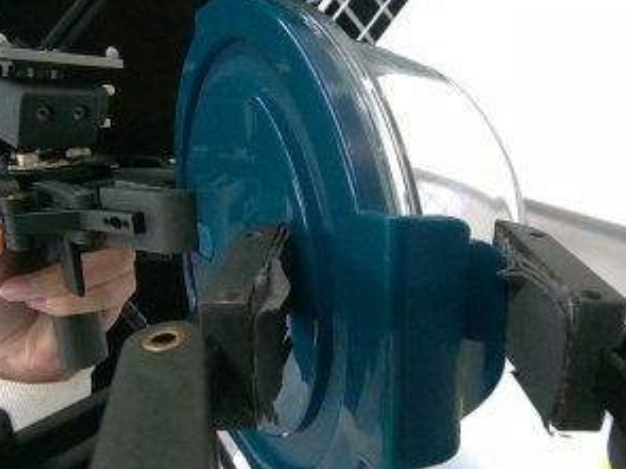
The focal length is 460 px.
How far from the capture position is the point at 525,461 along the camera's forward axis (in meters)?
0.316

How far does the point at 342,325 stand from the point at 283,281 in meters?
0.015

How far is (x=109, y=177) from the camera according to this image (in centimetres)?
25.8

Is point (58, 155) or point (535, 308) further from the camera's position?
point (58, 155)

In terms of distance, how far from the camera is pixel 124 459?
0.047m

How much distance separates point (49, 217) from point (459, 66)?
532 mm

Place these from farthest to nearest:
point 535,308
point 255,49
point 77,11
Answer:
point 77,11 > point 255,49 > point 535,308

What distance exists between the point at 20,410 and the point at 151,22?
95.1 cm

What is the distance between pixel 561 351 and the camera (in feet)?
0.221

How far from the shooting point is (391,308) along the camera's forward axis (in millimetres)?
76

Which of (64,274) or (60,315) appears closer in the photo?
(64,274)

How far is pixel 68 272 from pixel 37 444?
161mm

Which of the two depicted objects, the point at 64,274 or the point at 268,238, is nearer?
the point at 268,238

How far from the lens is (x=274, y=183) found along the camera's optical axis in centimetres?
11.1

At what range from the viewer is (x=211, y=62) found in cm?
16.0

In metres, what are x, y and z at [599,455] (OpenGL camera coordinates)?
(0.187, -0.145, -0.286)

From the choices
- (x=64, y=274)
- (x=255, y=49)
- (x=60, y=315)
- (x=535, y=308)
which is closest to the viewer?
(x=535, y=308)

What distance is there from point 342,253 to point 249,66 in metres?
0.064

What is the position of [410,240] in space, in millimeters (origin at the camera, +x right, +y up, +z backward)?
(16, -1, -75)

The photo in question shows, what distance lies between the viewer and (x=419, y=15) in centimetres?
71.1

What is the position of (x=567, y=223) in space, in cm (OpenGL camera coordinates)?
(21.3, 0.9, -36.7)

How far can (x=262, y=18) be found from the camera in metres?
0.101

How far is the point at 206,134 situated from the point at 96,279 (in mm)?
123
